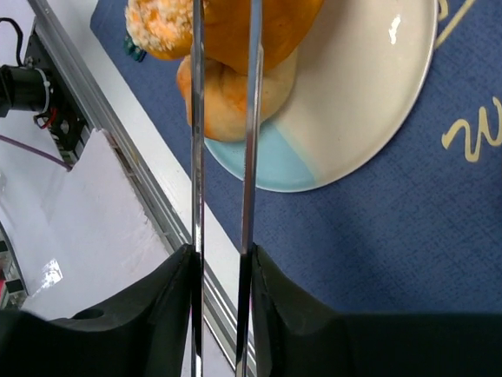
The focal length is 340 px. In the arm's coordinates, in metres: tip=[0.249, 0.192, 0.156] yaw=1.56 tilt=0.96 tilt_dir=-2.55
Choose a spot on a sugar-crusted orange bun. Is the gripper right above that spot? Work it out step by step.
Sugar-crusted orange bun: at (159, 23)
Going straight down, the gripper lands at: (343, 215)
Gap right in the picture ≈ -0.064 m
Gap up in the picture ≈ 0.115 m
Picture right, in the arm's axes = (cos(yaw), sin(yaw)) = (cos(1.56), sin(1.56)) = (0.011, 1.000)
Picture up, in the arm's axes = (-sin(yaw), cos(yaw)) = (-1.000, 0.011)
Move = gap right * picture right + gap up * picture up = -0.064 * (0.011, 1.000) + 0.115 * (-1.000, 0.011) = (-0.116, -0.063) m
Target = tip + move = (0.249, 0.192) + (-0.116, -0.063) = (0.133, 0.129) m
Length of the move = sqrt((-0.116)^2 + (-0.063)^2) = 0.132 m
Lined up (within 0.02 m)? 0.132 >= 0.02, so no
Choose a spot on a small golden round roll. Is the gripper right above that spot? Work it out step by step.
Small golden round roll: at (224, 84)
Going straight down, the gripper lands at: (343, 215)
Gap right in the picture ≈ -0.076 m
Gap up in the picture ≈ 0.096 m
Picture right, in the arm's axes = (cos(yaw), sin(yaw)) = (cos(1.56), sin(1.56)) = (0.011, 1.000)
Picture up, in the arm's axes = (-sin(yaw), cos(yaw)) = (-1.000, 0.011)
Move = gap right * picture right + gap up * picture up = -0.076 * (0.011, 1.000) + 0.096 * (-1.000, 0.011) = (-0.097, -0.075) m
Target = tip + move = (0.249, 0.192) + (-0.097, -0.075) = (0.152, 0.117) m
Length of the move = sqrt((-0.097)^2 + (-0.075)^2) = 0.123 m
Lined up (within 0.02 m)? 0.123 >= 0.02, so no
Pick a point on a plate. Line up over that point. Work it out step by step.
Plate: at (365, 52)
Going straight down, the gripper lands at: (343, 215)
Gap right in the picture ≈ 0.013 m
Gap up in the picture ≈ 0.113 m
Picture right, in the arm's axes = (cos(yaw), sin(yaw)) = (cos(1.56), sin(1.56)) = (0.011, 1.000)
Picture up, in the arm's axes = (-sin(yaw), cos(yaw)) = (-1.000, 0.011)
Move = gap right * picture right + gap up * picture up = 0.013 * (0.011, 1.000) + 0.113 * (-1.000, 0.011) = (-0.113, 0.014) m
Target = tip + move = (0.249, 0.192) + (-0.113, 0.014) = (0.136, 0.206) m
Length of the move = sqrt((-0.113)^2 + 0.014^2) = 0.114 m
Lined up before moving (within 0.02 m)? 0.114 >= 0.02, so no
